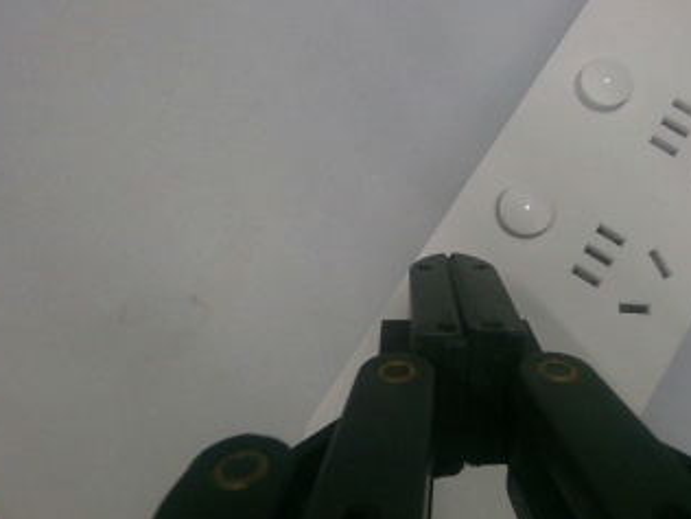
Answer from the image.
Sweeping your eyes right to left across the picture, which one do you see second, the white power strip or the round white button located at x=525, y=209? The round white button
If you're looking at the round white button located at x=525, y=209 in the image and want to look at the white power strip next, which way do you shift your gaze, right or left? Right
